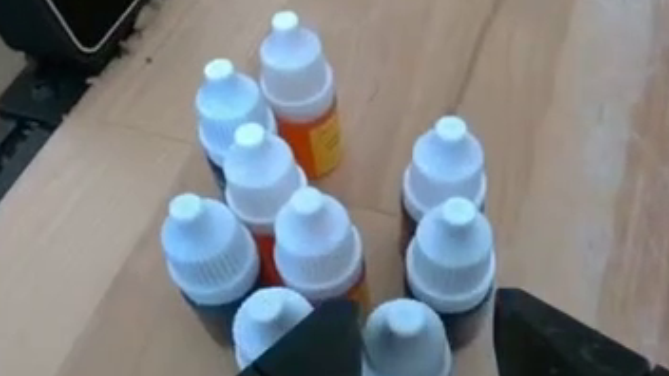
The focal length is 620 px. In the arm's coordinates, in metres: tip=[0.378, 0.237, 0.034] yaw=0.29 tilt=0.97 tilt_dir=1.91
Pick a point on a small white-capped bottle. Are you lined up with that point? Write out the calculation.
Small white-capped bottle: pixel (449, 257)
Spot straight below the gripper: (429, 312)
Error right in the image ≈ 0.004 m
Error up in the image ≈ 0.010 m
Image right, in the arm's axes = (cos(yaw), sin(yaw)) = (cos(0.29), sin(0.29)) = (0.958, 0.286)
Image up, in the arm's axes = (-sin(yaw), cos(yaw)) = (-0.286, 0.958)
Move = error right × image right + error up × image up = 0.004 × (0.958, 0.286) + 0.010 × (-0.286, 0.958) = (0.001, 0.011) m
Goal = tip + move = (0.378, 0.237) + (0.001, 0.011) = (0.379, 0.248) m
Distance to move = √(0.001² + 0.011²) = 0.011 m
Lined up (within 0.02 m)? 0.011 < 0.02, so yes
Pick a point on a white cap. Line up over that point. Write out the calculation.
White cap: pixel (211, 261)
Spot straight below the gripper: (429, 312)
Error right in the image ≈ -0.040 m
Error up in the image ≈ 0.012 m
Image right, in the arm's axes = (cos(yaw), sin(yaw)) = (cos(0.29), sin(0.29)) = (0.958, 0.286)
Image up, in the arm's axes = (-sin(yaw), cos(yaw)) = (-0.286, 0.958)
Move = error right × image right + error up × image up = -0.040 × (0.958, 0.286) + 0.012 × (-0.286, 0.958) = (-0.042, 0.000) m
Goal = tip + move = (0.378, 0.237) + (-0.042, 0.000) = (0.336, 0.237) m
Distance to move = √((-0.042)² + 0.000²) = 0.042 m
Lined up to begin with (within 0.02 m)? 0.042 ≥ 0.02, so no
